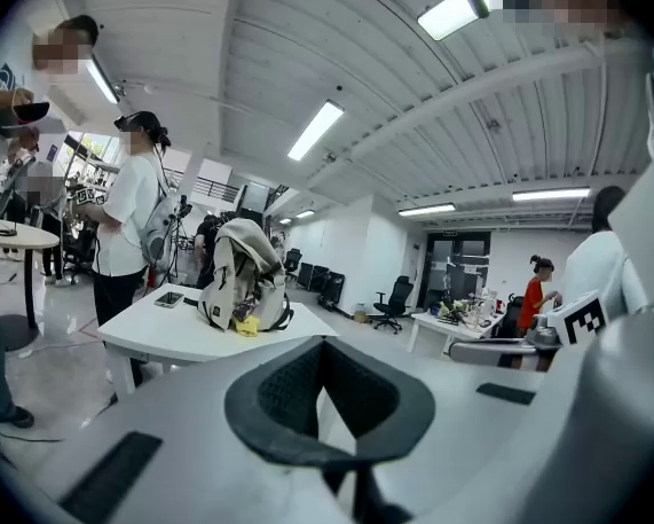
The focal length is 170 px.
**Question:** Check which of the spot at x=477, y=190 and the spot at x=392, y=141 is farther from the camera.
**Answer:** The spot at x=477, y=190

**Question:** Is the spot at x=340, y=229 less than 8 feet away from where the picture was taken? Yes or no?
**Answer:** No

**Question:** Can you tell if the spot at x=399, y=336 is closer to the camera than the spot at x=239, y=255? Yes or no?
**Answer:** No

**Question:** Guess how far the spot at x=392, y=319 is from the lens. Round it.
**Answer:** 12 feet

**Question:** How far apart are the spot at x=239, y=255 and the spot at x=392, y=319 in real space, point to point? Round it.
**Answer:** 13 feet

**Question:** how far between the spot at x=477, y=190 and the spot at x=464, y=242
Round it.
**Answer:** 7 feet

**Question:** Estimate the camera's range to the spot at x=464, y=242. Round it.
**Answer:** 13 feet

